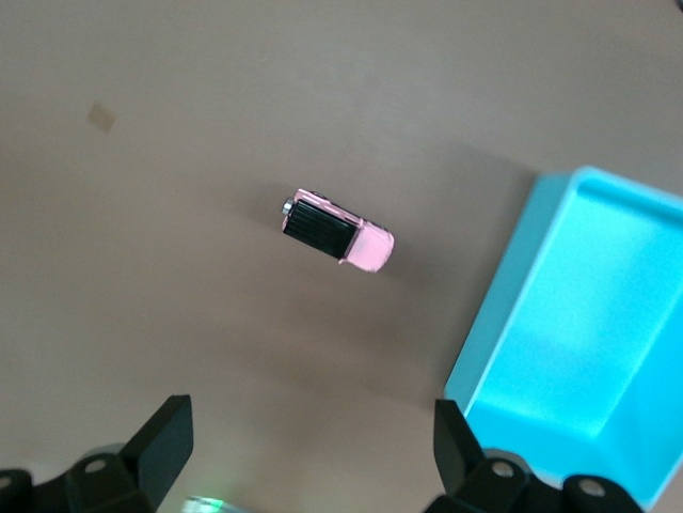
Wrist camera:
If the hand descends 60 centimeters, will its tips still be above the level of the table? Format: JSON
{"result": false}

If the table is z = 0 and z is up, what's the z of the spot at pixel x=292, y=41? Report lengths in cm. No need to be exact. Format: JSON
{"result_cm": 0}

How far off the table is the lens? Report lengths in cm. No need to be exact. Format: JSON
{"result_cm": 49}

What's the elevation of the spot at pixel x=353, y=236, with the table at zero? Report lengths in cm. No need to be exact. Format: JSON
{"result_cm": 6}

